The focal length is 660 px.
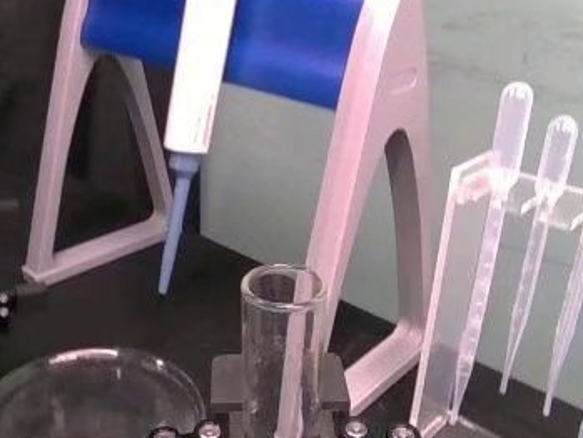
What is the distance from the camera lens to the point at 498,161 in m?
0.340

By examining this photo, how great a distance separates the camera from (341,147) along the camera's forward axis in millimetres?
357

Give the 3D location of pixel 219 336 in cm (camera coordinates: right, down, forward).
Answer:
(-5.8, 9.3, 52.9)

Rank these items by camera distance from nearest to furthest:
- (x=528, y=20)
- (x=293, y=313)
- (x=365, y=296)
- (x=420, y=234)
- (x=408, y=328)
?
(x=293, y=313)
(x=420, y=234)
(x=408, y=328)
(x=528, y=20)
(x=365, y=296)

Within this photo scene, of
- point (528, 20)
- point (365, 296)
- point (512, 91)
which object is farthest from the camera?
point (365, 296)

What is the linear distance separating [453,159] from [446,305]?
46.6cm

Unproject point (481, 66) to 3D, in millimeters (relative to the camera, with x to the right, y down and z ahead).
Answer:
(211, -172, 746)

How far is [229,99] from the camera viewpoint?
100.4 cm

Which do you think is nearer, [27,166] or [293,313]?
[293,313]

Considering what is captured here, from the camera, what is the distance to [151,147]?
61.4 cm

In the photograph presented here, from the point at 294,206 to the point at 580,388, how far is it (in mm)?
440

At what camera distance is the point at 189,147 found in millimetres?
407

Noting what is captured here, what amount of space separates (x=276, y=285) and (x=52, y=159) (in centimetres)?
43.8

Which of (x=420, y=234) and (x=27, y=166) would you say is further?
(x=27, y=166)

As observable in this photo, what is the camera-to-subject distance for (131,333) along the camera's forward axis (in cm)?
52.1

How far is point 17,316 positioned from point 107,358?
10.48 inches

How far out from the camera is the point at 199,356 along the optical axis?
50.6cm

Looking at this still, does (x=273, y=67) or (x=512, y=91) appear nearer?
(x=512, y=91)

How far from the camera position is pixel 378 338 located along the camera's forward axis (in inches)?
21.24

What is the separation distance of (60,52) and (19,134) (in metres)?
0.390

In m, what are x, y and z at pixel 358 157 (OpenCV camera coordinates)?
(0.035, -0.033, 0.354)

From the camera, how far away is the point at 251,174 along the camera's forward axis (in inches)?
40.85

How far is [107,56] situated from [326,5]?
25.1 centimetres
